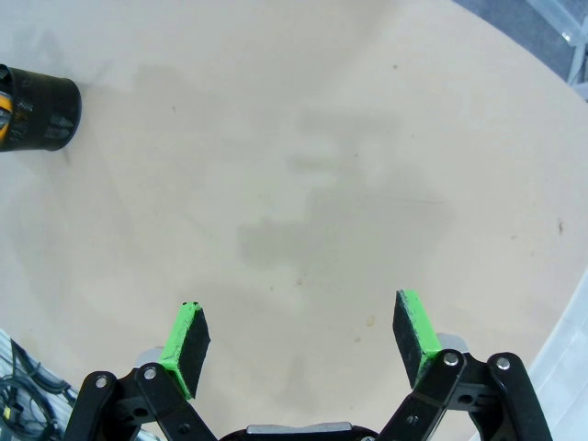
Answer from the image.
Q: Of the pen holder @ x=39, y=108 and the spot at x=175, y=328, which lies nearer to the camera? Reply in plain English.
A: the spot at x=175, y=328
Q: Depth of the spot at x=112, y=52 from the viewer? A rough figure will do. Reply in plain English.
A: Close to 10 inches.
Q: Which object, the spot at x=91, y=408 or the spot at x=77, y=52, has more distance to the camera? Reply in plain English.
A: The spot at x=77, y=52.
